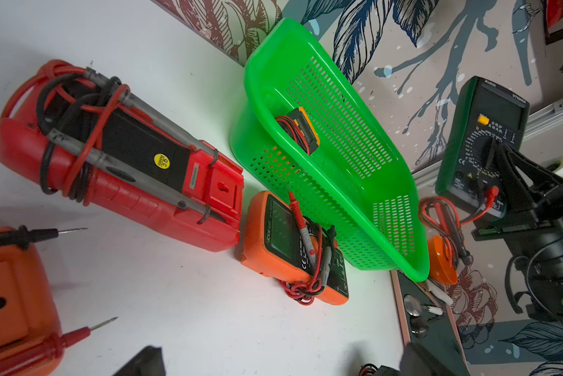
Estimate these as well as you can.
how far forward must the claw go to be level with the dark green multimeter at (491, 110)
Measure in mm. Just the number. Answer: 279
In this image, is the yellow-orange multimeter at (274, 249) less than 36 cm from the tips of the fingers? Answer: yes
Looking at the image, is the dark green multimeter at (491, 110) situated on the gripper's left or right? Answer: right
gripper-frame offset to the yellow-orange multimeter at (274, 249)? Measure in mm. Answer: left: 9, then down: 55, then forward: 144
